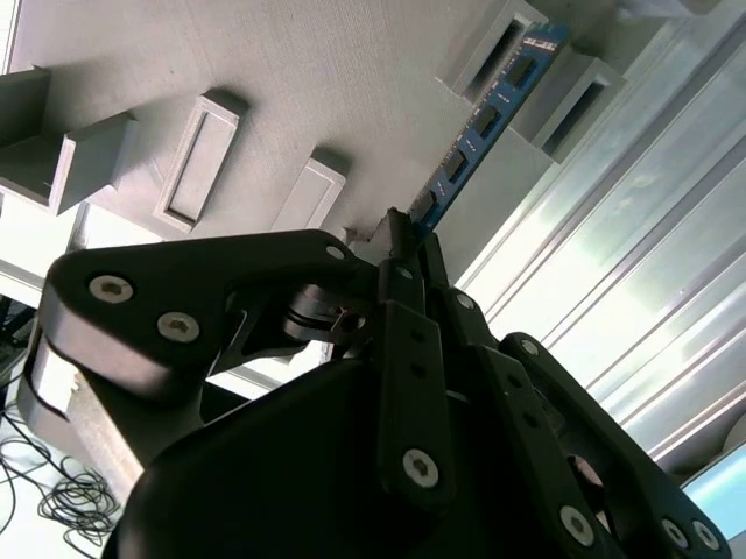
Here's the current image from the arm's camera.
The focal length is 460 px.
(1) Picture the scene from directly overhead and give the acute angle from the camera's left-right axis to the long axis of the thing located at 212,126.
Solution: 59 degrees.
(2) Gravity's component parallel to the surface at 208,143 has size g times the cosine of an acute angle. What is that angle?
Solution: 86 degrees.
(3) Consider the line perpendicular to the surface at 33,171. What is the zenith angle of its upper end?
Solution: 85 degrees.
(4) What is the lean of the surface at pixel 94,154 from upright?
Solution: 2 degrees.
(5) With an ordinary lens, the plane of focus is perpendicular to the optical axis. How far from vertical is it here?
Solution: 59 degrees.
